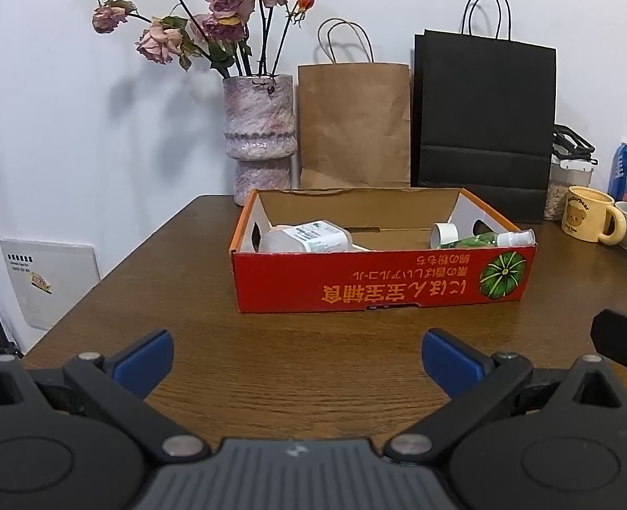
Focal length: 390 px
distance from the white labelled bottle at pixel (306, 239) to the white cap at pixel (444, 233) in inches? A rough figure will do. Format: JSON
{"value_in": 8}
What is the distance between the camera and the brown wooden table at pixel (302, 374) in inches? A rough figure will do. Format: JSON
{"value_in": 13}
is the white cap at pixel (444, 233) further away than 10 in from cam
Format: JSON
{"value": true}
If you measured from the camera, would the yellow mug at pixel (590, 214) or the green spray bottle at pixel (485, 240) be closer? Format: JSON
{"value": "green spray bottle"}
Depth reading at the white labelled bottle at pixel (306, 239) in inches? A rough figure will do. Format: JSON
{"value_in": 17}
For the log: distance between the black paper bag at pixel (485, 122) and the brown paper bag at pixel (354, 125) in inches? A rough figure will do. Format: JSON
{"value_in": 9}
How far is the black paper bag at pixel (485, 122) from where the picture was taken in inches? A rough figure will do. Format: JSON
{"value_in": 24}
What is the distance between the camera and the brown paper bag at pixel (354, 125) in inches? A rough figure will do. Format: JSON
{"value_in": 26}
